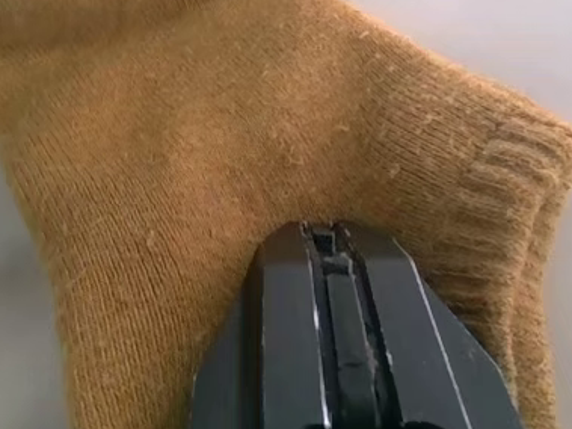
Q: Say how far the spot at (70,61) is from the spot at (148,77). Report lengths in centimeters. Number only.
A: 1.5
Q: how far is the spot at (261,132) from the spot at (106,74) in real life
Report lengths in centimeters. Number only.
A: 3.1
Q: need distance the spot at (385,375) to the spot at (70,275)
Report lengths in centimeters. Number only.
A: 4.9
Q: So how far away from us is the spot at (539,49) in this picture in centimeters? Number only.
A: 12.6
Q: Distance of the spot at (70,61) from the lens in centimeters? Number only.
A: 10.6
